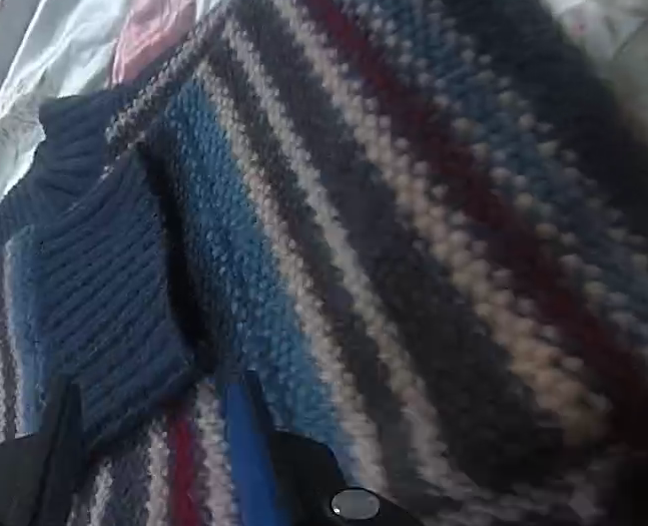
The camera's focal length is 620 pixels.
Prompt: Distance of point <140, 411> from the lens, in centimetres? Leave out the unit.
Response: 17.6

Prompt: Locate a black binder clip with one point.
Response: black binder clip not visible

